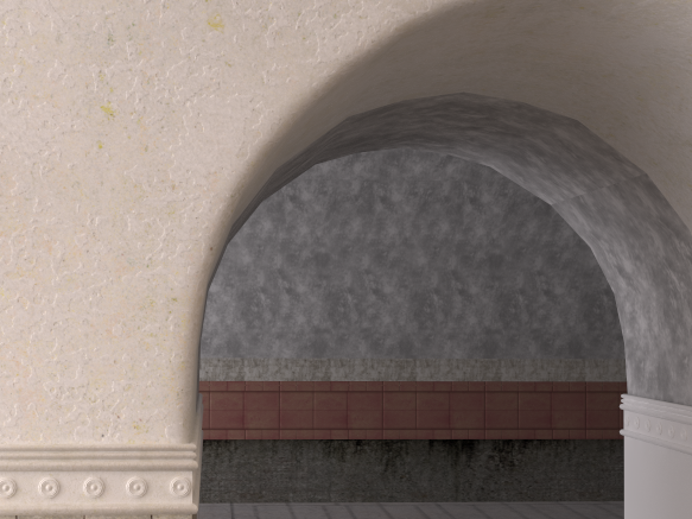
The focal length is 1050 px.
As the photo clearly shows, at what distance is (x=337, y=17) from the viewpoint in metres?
3.61

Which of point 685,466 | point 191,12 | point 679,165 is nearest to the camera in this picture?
point 191,12

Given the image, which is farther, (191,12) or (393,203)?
(393,203)

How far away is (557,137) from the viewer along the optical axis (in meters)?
5.90

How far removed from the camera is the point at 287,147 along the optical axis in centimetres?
471

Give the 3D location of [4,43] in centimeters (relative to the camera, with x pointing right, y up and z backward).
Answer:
(-116, 73, -351)

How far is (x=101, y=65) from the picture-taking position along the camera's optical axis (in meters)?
3.59

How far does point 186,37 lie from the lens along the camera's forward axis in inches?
141

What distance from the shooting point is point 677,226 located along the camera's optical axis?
565cm

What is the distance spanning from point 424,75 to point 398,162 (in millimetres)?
6521

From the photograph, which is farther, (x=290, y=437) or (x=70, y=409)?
(x=290, y=437)

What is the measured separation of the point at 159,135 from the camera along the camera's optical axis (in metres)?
3.71

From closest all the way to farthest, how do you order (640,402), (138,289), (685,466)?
(138,289), (685,466), (640,402)

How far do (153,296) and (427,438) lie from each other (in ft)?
28.9

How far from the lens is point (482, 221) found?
11982mm

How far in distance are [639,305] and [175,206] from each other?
364 centimetres

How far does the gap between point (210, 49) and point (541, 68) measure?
181cm

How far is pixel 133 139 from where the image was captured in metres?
3.70

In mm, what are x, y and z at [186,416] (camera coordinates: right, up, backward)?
(-598, -589, -3911)

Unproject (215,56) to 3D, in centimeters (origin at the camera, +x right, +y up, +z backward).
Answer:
(-45, 70, -362)

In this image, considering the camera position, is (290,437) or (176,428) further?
(290,437)

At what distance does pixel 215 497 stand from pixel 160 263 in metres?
8.68

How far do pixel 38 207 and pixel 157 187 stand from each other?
434mm
